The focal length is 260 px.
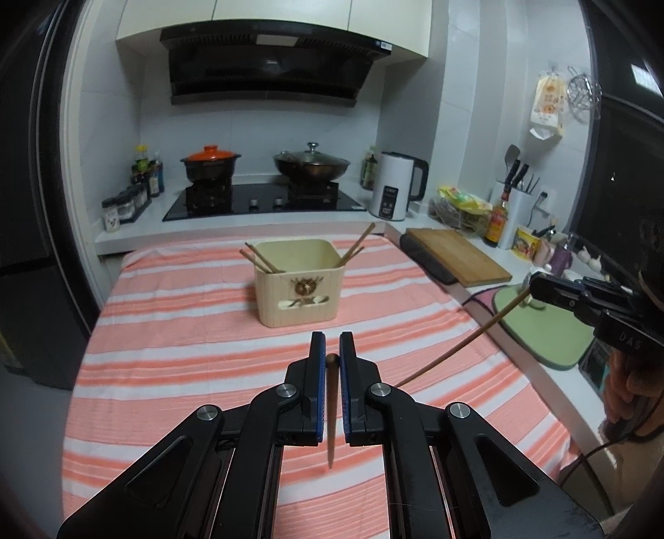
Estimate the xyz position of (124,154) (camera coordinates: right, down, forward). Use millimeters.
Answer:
(-858, -499, 723)

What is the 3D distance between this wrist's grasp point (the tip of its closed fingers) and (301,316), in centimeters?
35.7

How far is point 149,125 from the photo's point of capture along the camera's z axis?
843 millimetres

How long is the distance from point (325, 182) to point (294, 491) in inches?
38.66

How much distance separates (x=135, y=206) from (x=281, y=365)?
32.61 inches

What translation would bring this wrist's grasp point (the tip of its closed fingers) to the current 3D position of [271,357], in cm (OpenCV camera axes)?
(-10.0, 10.8, 28.6)

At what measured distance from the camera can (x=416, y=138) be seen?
969 mm

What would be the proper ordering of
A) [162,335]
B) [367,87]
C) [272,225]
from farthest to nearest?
[367,87], [272,225], [162,335]

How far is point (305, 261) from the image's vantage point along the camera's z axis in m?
0.558

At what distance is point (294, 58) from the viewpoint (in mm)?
777

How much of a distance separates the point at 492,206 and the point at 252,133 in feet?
3.673

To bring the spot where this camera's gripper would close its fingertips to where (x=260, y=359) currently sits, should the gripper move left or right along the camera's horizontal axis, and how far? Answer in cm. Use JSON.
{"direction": "left", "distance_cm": 11.7}

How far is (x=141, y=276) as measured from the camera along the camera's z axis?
544 mm

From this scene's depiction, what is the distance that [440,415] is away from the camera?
6.8 centimetres

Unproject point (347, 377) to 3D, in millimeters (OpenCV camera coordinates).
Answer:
(6, 38, 87)

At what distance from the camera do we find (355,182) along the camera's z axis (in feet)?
4.531

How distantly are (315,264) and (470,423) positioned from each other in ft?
1.707

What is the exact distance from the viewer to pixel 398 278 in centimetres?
67.1

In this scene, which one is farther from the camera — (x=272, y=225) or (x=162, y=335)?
(x=272, y=225)

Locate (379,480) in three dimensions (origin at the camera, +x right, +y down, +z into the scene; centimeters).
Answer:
(6.6, 27.0, 25.0)

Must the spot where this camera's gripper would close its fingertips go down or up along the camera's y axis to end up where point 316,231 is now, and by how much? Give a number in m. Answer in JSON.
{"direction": "up", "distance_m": 0.172}

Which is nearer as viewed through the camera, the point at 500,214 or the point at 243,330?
the point at 243,330

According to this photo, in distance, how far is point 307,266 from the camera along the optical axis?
0.566 m

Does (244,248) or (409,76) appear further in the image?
(409,76)

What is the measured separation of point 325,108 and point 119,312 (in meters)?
1.237

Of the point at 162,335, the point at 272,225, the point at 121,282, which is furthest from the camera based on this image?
the point at 272,225

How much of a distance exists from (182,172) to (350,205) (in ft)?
2.768
